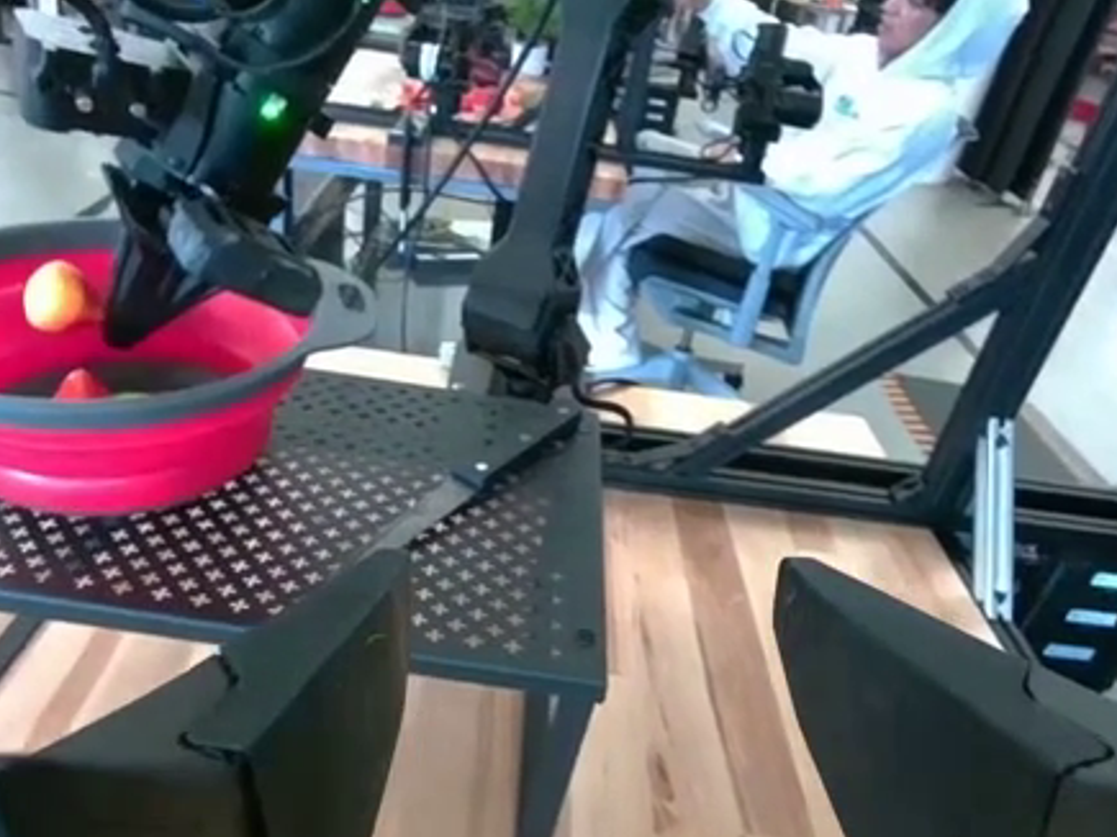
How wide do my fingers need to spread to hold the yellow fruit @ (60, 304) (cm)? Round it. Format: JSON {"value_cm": 3}
